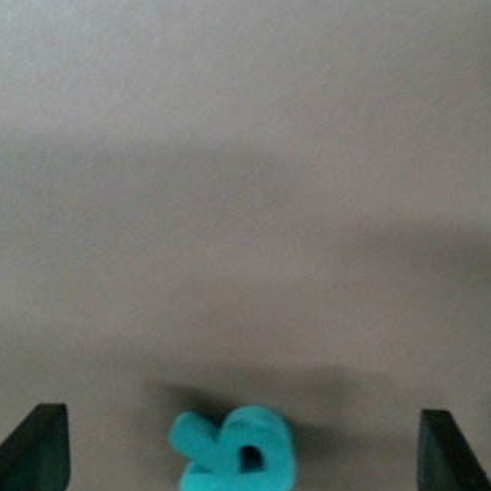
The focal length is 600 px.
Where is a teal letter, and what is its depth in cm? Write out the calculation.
Location: (235, 453)
Edges: (186, 458), (293, 448)
Apparent span = √((293 - 186)² + (458 - 448)²) = 107 px
True span ≈ 3.2 cm
Depth = focal length · true span / apparent span = 600 · 3.2 / 107 = 17.9 cm
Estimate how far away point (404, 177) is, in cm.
16.2
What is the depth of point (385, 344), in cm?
17.1
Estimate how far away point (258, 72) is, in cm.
16.0
